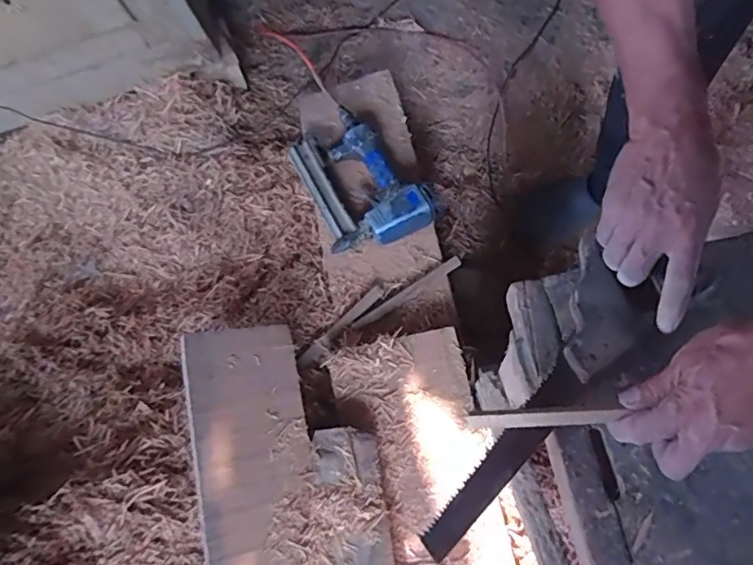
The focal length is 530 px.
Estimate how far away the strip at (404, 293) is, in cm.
77.9
